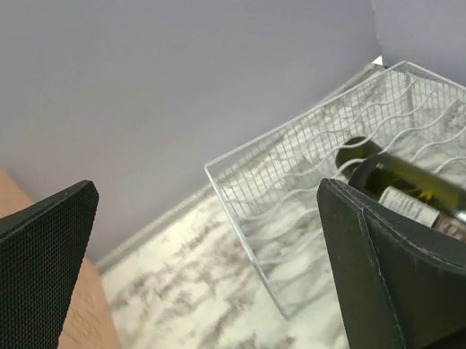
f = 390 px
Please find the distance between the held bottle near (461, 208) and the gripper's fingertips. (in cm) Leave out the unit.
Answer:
23.8
